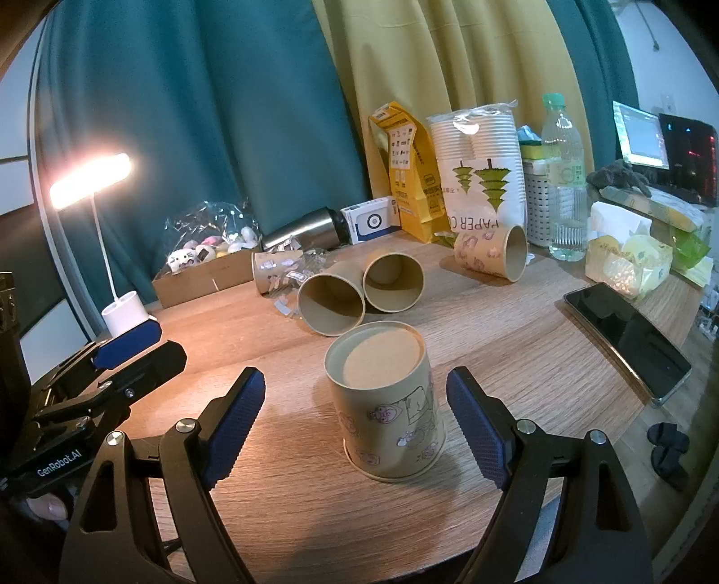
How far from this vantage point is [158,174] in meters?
0.460

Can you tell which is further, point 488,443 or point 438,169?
point 438,169

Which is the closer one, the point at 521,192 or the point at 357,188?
the point at 521,192

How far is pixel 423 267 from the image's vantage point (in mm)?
404

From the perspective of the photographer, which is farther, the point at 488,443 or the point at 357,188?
the point at 357,188

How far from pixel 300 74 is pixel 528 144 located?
449mm

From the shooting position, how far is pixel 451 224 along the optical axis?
0.421m

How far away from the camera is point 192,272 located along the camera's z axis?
0.484 metres

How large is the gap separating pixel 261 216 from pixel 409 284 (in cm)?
38.3

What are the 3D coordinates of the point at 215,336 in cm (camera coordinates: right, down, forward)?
(-20.0, 5.8, 36.1)

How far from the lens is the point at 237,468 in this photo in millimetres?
170

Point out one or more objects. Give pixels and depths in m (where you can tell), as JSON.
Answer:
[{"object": "wooden table", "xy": [517, 342], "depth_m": 0.223}, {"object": "lamp", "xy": [126, 317], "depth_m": 0.386}, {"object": "phone", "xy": [629, 335]}]

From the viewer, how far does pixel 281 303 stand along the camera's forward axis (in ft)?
1.199

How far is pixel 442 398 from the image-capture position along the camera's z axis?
0.196m

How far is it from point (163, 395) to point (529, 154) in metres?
0.576

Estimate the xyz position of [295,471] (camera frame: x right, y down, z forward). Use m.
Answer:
(-0.042, 0.125, 0.165)

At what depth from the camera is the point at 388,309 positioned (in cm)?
31.8

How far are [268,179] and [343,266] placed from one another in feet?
1.090
